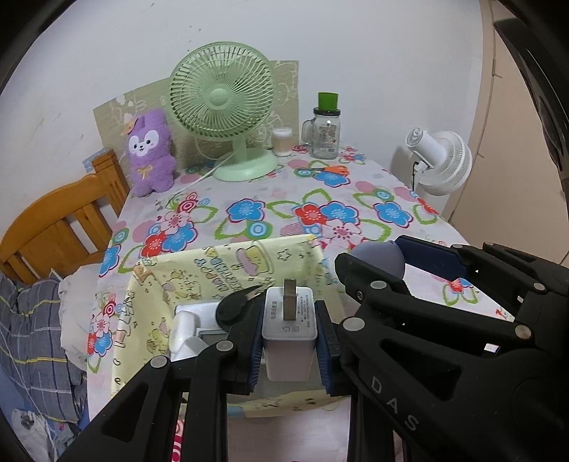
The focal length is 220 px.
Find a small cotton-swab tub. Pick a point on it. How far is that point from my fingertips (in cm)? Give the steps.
Where the fingertips would meet: pixel (286, 305), depth ≈ 13.1 cm
Small cotton-swab tub: pixel (282, 141), depth ≈ 55.7 cm
Forward = object depth - fingertip depth = 55.7 - 13.1 = 42.6 cm
Right of the fingertips ≈ -1.1 cm
Down from the fingertips ≈ -33.1 cm
Distance = √(forward² + right² + down²) = √(42.6² + (-1.1)² + (-33.1)²) = 54.0 cm
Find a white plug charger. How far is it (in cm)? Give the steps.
Pixel: (289, 330)
Edge pixels: (261, 330), (317, 330)
Size in pixels = 317 - 261 = 56 px
Physical size ≈ 2.4 cm
Depth = focal length × physical size / size in pixels = 220 × 2.4 / 56 = 9.4 cm
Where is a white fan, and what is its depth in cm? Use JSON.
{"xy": [441, 160], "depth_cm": 62.1}
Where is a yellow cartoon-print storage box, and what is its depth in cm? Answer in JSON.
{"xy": [227, 263], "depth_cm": 21.8}
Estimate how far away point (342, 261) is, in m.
0.123
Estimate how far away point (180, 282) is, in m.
0.225
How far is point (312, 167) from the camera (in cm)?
52.7
